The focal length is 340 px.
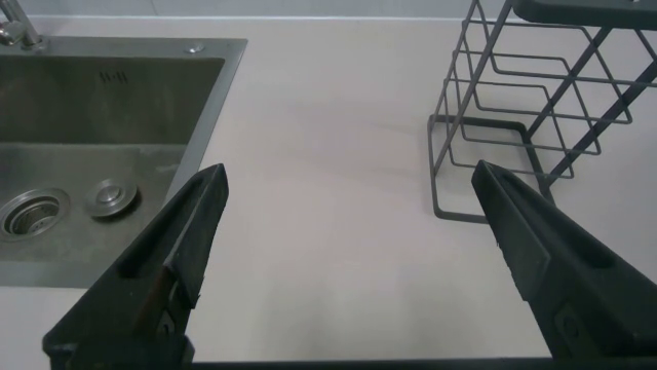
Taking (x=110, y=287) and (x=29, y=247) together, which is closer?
(x=110, y=287)

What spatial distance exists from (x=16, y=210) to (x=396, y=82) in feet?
2.18

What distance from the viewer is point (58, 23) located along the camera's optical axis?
60.1 centimetres

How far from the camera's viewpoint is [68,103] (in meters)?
0.58

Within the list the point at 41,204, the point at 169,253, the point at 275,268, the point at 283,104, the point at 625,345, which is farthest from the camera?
the point at 41,204

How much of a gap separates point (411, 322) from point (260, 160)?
22.9cm

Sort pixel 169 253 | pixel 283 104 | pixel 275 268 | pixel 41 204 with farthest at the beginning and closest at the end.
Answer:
pixel 41 204
pixel 283 104
pixel 275 268
pixel 169 253

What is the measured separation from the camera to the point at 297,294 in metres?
0.28

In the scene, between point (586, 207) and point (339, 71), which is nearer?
point (586, 207)

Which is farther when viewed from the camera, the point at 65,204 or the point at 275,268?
the point at 65,204

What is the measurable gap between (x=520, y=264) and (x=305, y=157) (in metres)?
0.30

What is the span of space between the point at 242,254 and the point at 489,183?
0.24 metres

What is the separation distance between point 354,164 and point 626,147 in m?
0.35

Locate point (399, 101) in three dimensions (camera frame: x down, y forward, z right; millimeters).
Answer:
(-119, 454, 99)

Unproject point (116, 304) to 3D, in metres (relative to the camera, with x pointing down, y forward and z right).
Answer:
(0.024, 0.070, -0.045)

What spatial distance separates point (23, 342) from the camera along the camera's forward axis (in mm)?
255

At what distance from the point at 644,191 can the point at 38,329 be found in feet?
1.97

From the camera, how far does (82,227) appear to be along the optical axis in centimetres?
53.8

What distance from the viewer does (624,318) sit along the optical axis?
2.55 inches

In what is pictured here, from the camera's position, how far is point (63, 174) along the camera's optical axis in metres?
0.60

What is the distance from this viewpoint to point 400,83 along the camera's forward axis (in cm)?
48.0

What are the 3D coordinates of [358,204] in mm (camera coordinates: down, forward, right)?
(15, 342, 32)

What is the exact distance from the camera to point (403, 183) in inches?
14.17
